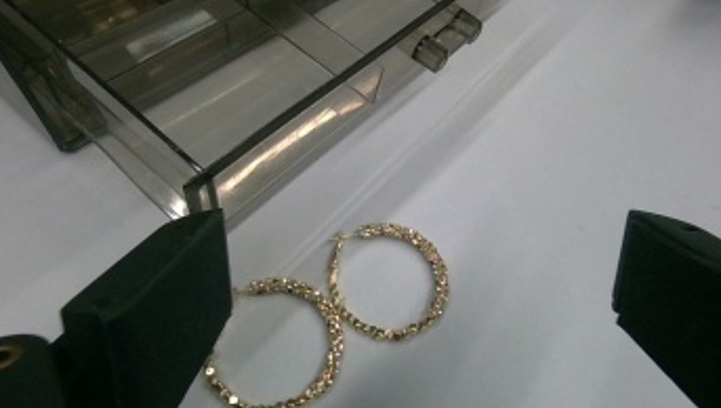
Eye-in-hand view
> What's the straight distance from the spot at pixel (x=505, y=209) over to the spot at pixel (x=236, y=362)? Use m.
0.121 m
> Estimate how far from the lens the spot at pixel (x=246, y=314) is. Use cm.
15.7 cm
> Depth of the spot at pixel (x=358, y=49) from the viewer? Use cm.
23.6 cm
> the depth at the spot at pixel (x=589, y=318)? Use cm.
16.9 cm
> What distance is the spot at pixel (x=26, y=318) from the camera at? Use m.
0.149 m
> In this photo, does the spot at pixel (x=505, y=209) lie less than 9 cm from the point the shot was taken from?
nope
